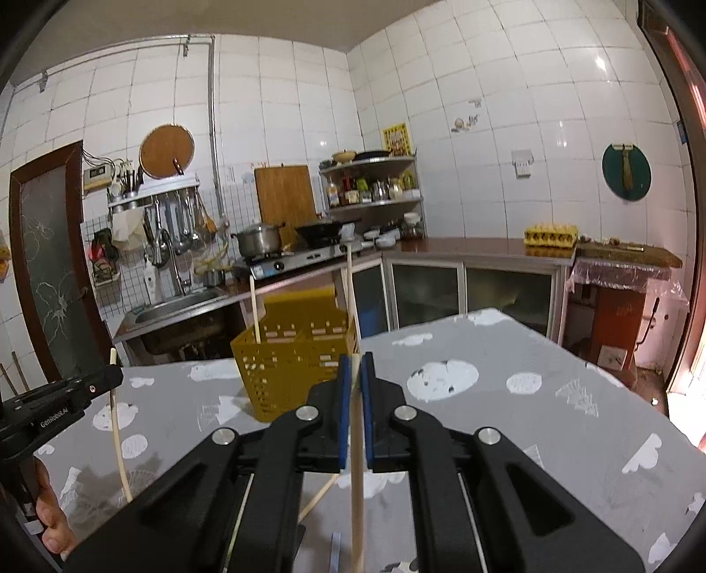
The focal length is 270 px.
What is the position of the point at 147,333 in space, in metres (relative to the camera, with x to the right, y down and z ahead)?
(-0.928, 0.195, 0.951)

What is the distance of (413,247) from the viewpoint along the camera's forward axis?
163.4 cm

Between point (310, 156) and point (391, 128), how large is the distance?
0.722 m

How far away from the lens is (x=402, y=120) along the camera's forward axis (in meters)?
1.869

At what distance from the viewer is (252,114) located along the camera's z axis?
61.35 inches

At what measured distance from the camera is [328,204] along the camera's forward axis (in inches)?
81.12

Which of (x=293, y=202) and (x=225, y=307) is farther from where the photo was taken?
(x=293, y=202)

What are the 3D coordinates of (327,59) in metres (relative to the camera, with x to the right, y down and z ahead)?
(-0.246, -2.149, 1.854)

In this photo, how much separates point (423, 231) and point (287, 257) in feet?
3.801

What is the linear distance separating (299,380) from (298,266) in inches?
43.88

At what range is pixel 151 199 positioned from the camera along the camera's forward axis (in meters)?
1.175

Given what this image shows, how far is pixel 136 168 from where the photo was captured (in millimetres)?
1111

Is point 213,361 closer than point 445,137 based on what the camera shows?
Yes

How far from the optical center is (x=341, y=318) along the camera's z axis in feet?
1.210

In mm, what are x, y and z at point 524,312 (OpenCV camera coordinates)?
(825, 109, 1125)

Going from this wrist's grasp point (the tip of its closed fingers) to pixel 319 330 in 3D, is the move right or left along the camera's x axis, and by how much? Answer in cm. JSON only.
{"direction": "left", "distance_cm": 5.0}

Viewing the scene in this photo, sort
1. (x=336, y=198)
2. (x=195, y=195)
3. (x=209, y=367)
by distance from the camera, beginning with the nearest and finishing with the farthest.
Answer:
(x=209, y=367) → (x=195, y=195) → (x=336, y=198)

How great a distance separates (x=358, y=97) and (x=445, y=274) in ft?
6.253

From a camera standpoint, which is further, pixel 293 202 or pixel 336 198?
pixel 336 198

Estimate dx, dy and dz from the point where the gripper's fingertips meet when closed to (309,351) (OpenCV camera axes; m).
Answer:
(-0.051, 0.034, 0.174)

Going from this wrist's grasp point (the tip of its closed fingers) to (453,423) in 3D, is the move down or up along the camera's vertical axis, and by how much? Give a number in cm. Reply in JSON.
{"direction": "down", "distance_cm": 13.0}

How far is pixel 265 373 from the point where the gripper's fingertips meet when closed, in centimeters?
23.3

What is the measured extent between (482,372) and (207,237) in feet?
5.233

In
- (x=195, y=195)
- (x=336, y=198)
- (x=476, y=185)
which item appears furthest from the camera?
(x=336, y=198)

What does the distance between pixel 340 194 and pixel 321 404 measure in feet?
6.812

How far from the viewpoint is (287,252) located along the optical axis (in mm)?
1592

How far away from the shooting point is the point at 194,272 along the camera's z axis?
1.427 meters
